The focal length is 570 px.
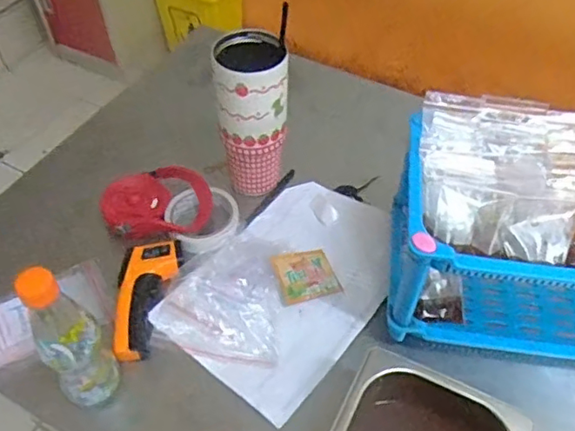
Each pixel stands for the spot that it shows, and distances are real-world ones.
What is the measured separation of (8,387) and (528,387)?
0.579 meters

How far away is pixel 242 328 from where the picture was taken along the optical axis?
664 millimetres

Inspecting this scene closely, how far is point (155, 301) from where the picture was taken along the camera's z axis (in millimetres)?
684

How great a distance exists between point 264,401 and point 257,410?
12 millimetres

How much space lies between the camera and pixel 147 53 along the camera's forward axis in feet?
7.662

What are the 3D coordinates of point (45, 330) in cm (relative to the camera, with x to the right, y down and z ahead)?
(-21.7, 10.4, 51.7)

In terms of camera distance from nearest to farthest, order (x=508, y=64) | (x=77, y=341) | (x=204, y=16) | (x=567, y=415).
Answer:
(x=77, y=341) → (x=567, y=415) → (x=204, y=16) → (x=508, y=64)

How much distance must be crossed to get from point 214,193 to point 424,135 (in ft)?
1.032

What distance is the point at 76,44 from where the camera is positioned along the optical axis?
2468mm

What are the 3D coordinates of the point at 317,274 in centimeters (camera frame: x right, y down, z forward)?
(3.8, 7.3, 71.7)

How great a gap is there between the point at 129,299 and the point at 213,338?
0.111m

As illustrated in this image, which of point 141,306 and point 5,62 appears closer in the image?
point 141,306

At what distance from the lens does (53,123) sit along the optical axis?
8.183 feet

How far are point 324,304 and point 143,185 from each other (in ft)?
0.974

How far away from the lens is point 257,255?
0.723 metres

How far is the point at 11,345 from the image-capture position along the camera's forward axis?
25.81 inches

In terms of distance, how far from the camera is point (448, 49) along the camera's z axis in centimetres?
254.2

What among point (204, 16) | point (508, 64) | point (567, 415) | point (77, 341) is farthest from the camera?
point (508, 64)

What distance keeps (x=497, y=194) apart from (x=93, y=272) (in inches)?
19.34

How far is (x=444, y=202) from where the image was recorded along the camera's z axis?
22.63 inches

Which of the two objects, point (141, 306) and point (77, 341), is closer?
point (77, 341)

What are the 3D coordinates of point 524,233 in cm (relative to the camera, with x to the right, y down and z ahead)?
(22.9, 1.7, 55.5)

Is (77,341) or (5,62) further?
(5,62)
